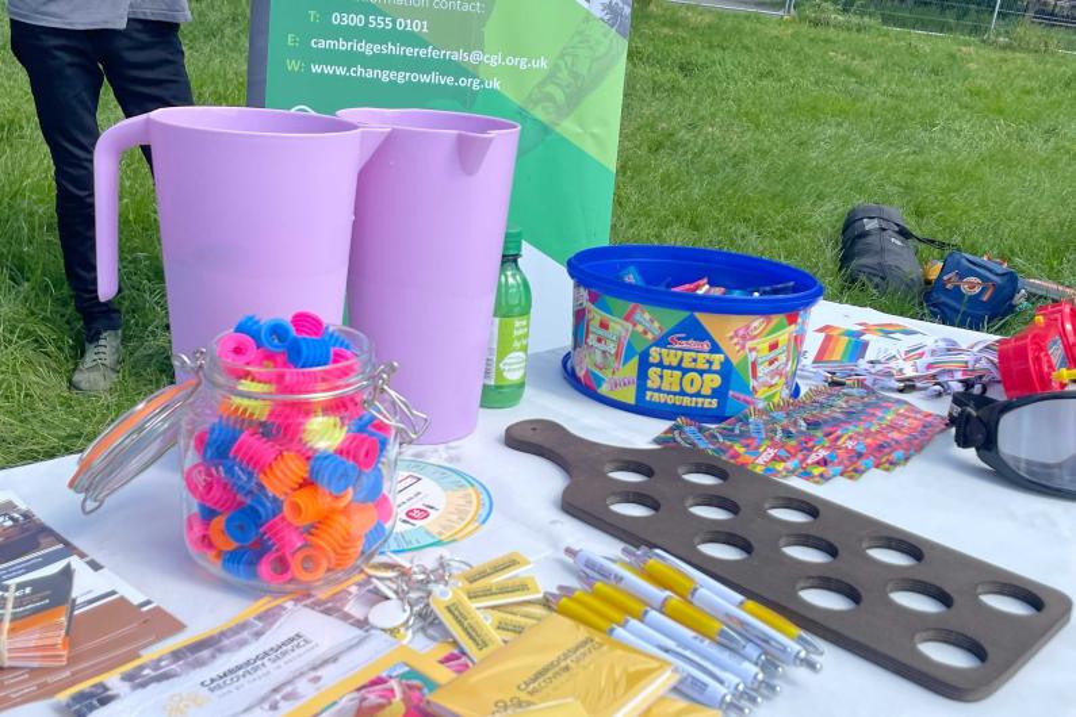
More than 0.024 metres wide: is that true of the yellow pen seen at (688, 637)?
No.
How long does the lilac plastic pitcher seen at (433, 255) measure from end to end? A rough figure will do.
0.21 metres.
What's the camera depth reading for the glass storage jar seen at (271, 456)? A rough figure will do.
0.83 metres.
